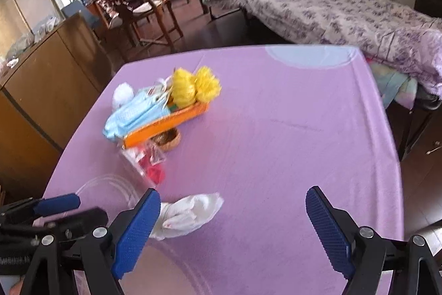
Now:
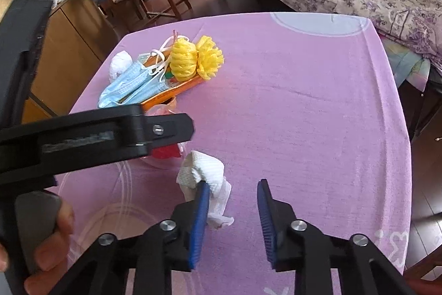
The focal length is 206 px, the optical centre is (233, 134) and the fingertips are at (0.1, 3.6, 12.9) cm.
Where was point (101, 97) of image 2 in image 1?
[107, 123]
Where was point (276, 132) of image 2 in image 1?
[274, 162]
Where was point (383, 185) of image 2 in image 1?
[376, 203]
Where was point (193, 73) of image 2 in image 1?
[193, 98]
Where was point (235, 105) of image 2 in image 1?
[235, 138]
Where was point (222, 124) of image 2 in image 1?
[224, 156]
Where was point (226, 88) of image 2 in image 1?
[227, 122]
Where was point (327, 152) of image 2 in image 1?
[323, 177]
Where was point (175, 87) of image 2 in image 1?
[177, 113]
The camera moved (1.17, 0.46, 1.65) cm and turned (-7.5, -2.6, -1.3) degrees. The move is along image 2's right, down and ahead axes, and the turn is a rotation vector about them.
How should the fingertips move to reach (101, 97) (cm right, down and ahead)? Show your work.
Same point in image 1: (107, 123)
Lens distortion: too large to triangulate
Depth by eye ≈ 16.4 cm
Right of the camera ≈ -12.5 cm
Down from the camera ≈ -3.5 cm
Offset = (right, down, depth) − fingertips = (-12.5, -3.5, 16.4) − (0.1, 3.6, 12.9) = (-12.6, -7.1, 3.5) cm
If I closed now, would that point be between the fingertips? no
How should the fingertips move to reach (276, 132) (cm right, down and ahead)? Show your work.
Same point in image 1: (274, 162)
Lens distortion: small
Corrected for the turn = (274, 162) rotated by (7.5, 2.6, 1.3) degrees = (283, 136)
Shift in x = 283 − 276 = 7 px, too small to triangulate
Depth by eye ≈ 17.1 cm
Right of the camera = (x − centre x) × depth / focal length = (276 − 233) × 17.1 / 206 = 3.6 cm
Down from the camera = (y − centre y) × depth / focal length = (132 − 134) × 17.1 / 206 = -0.2 cm
Offset = (right, down, depth) − fingertips = (3.6, -0.2, 17.1) − (0.1, 3.6, 12.9) = (3.5, -3.8, 4.2) cm
If I closed now, would that point be between the fingertips? no
